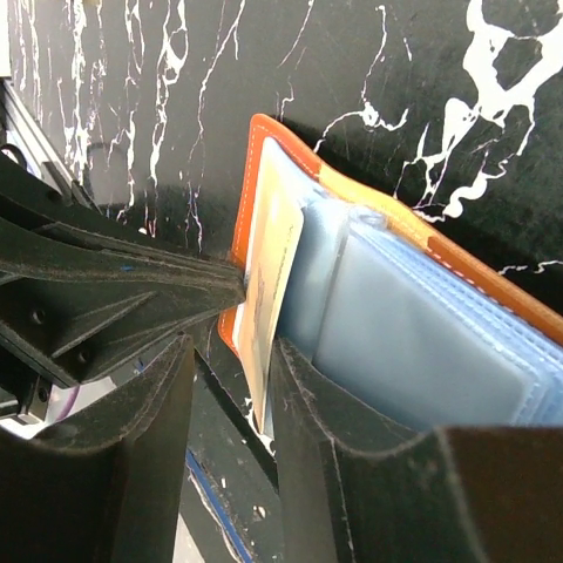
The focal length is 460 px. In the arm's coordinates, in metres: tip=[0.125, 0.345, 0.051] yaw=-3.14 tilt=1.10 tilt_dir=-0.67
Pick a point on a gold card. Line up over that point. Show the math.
Gold card: at (277, 222)
Spot straight below the gripper: (318, 324)
Error right in the image: about 0.006 m (as if seen from straight overhead; perspective puts the point's pixel left of the landing spot)
Error up in the image: about 0.041 m
Image right, in the arm's axes = (cos(yaw), sin(yaw)) = (cos(-3.14), sin(-3.14)) = (-1.000, -0.002)
Image up, in the arm's axes = (-sin(yaw), cos(yaw)) = (0.002, -1.000)
Move = error right * image right + error up * image up = 0.006 * (-1.000, -0.002) + 0.041 * (0.002, -1.000) = (-0.006, -0.041) m
Goal = tip + move = (0.125, 0.345) + (-0.006, -0.041) = (0.119, 0.304) m
Distance to move = sqrt((-0.006)^2 + (-0.041)^2) = 0.041 m
Lined up before moving (within 0.02 m)? 0.041 >= 0.02, so no
